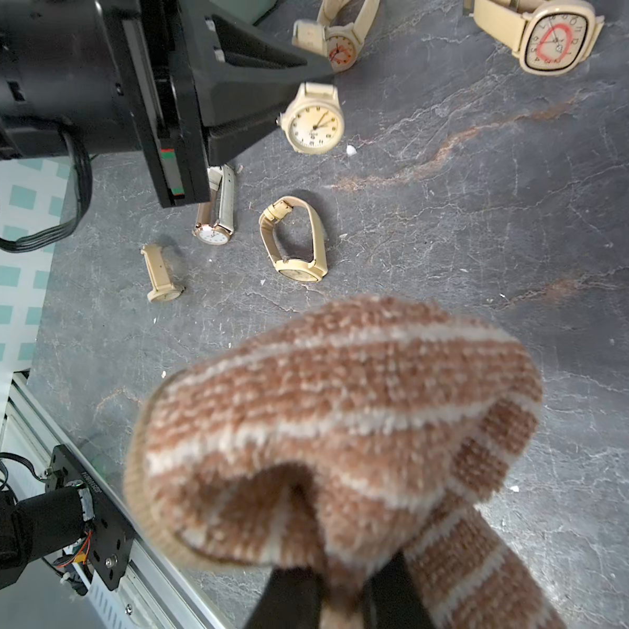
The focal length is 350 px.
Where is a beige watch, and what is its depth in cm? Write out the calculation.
Position in the image: (309, 121)
Opposite edges: (291, 102), (342, 137)
Span in the image = sqrt((342 - 291)^2 + (137 - 102)^2) = 62 px
Actual span: about 3.1 cm
Depth = focal length * actual span / span in the image = 350 * 3.1 / 62 = 17.5 cm
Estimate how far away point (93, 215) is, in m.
0.501
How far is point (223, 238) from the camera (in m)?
0.340
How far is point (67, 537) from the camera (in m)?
0.401
